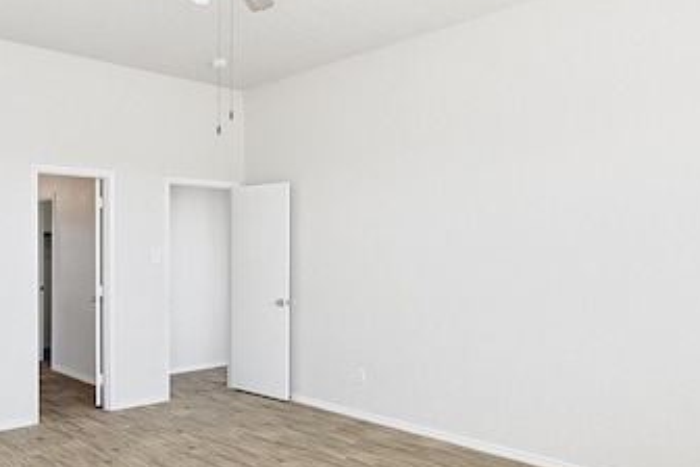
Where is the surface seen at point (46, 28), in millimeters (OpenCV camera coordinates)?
(-2283, -1541, 4613)

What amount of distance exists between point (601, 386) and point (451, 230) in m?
1.47

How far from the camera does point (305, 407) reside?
585cm

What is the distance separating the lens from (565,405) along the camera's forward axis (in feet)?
14.3

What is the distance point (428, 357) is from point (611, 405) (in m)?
1.35

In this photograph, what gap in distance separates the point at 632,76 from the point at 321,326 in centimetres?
314

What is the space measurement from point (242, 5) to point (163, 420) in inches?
133

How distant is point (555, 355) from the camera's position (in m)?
4.42

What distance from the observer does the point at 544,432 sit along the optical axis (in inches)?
175

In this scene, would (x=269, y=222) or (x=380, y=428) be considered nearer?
(x=380, y=428)

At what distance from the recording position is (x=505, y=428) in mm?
4628

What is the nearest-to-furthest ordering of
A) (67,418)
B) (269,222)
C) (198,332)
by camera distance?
(67,418) → (269,222) → (198,332)

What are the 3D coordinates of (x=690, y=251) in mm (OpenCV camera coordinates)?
(1875, 109, 3896)

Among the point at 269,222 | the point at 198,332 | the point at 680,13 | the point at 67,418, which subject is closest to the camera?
the point at 680,13

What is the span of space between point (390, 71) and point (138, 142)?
92.1 inches

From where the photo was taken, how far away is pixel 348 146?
18.7ft

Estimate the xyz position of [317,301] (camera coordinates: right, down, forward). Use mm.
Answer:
(-321, 632, 5915)

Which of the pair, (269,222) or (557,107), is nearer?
(557,107)

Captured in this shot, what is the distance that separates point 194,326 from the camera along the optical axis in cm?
737

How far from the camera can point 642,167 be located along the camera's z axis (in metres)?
4.08

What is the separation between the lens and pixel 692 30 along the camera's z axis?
3924 mm

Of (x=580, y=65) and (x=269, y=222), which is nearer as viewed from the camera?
(x=580, y=65)

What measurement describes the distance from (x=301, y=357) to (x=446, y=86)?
9.03 ft
